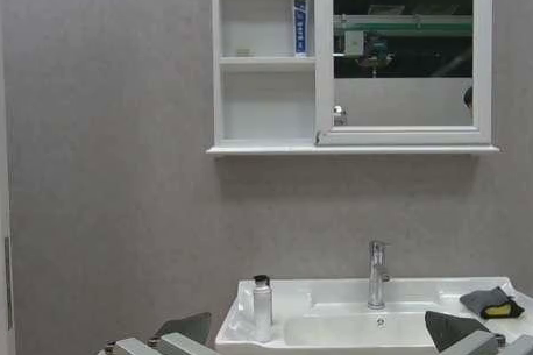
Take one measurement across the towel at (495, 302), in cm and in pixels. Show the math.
True size ≈ 14.1 cm
Edges: (462, 304), (515, 302)
Size in pixels = √((515 − 462)² + (304 − 302)²) = 53 px
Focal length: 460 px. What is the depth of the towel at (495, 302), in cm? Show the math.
Distance from the camera = focal length × true size / size in pixels = 460 × 14.1 / 53 = 122.4 cm
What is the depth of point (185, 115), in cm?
132.6
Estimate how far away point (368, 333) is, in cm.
123.4
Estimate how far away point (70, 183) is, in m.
1.336
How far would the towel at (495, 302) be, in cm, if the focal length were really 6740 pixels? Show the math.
Distance from the camera = focal length × true size / size in pixels = 6740 × 14.1 / 53 = 1793.1 cm
